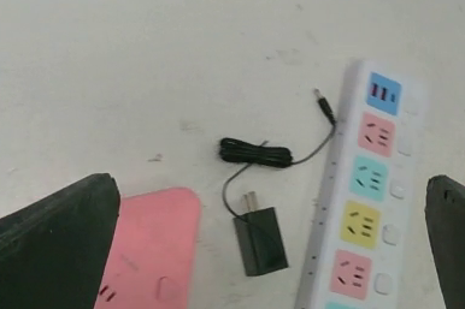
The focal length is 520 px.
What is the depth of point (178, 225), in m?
0.365
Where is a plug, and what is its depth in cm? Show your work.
Location: (257, 226)
Edges: (248, 192), (268, 273)
Apparent size = sqrt((268 - 248)^2 + (273 - 192)^2) = 83 px
Physical size: about 6.8 cm
Distance = focal length * physical size / apparent size = 520 * 6.8 / 83 = 42.6 cm
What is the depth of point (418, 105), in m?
0.500
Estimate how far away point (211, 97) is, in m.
0.450
